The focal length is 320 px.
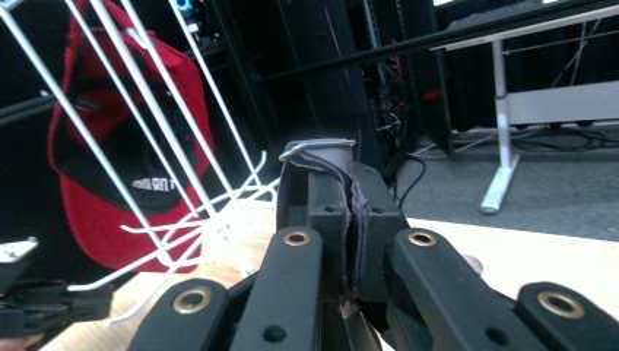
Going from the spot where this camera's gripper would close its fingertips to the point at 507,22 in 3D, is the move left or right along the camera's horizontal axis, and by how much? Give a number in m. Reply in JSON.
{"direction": "right", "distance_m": 0.516}

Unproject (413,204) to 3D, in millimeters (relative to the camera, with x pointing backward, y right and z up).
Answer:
(-1584, 523, -144)

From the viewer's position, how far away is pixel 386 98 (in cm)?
193.5

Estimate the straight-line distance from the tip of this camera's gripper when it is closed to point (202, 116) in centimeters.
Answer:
24.9

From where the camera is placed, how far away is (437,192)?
5.286ft

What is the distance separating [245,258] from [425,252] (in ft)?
1.715

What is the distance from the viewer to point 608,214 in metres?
1.146

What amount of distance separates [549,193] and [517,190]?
0.384ft

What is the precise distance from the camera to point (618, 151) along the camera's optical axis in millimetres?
1437

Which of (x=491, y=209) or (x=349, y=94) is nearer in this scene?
(x=491, y=209)

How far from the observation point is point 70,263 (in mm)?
1093

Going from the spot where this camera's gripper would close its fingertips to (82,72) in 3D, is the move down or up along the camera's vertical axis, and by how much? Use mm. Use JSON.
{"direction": "up", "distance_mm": 108}

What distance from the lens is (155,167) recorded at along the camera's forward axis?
1.271 ft

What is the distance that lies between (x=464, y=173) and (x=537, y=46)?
66.8 centimetres

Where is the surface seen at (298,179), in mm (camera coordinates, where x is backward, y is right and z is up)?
(-117, -4, -1)

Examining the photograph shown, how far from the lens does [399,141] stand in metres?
1.948

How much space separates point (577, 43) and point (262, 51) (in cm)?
141.1

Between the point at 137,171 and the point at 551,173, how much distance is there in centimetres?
169.8

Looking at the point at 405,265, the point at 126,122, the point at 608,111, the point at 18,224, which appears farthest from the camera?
the point at 608,111

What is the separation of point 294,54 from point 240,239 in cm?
125.7

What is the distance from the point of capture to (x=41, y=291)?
0.383 meters

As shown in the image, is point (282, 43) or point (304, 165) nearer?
point (304, 165)

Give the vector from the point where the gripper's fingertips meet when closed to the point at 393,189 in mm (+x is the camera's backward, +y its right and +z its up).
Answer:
(-1659, 462, -73)

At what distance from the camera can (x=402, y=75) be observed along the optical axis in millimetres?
1961

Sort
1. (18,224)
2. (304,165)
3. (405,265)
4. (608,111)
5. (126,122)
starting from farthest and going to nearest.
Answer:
1. (608,111)
2. (18,224)
3. (126,122)
4. (304,165)
5. (405,265)

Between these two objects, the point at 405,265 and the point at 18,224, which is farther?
the point at 18,224

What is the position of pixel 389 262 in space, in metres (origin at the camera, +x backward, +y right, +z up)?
(-0.077, 0.019, -0.021)
